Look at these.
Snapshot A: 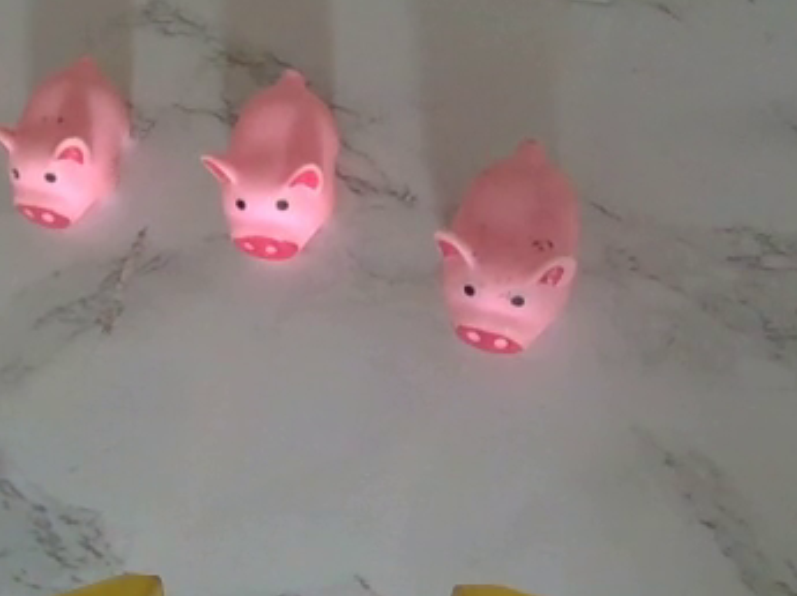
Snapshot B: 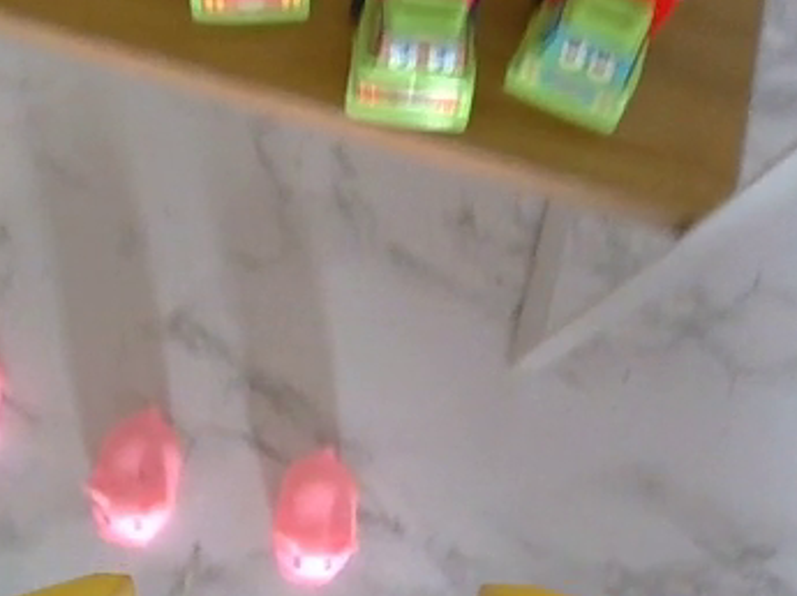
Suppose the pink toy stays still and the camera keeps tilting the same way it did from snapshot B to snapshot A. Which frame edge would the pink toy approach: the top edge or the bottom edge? the top edge
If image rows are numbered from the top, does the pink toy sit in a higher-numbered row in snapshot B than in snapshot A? yes
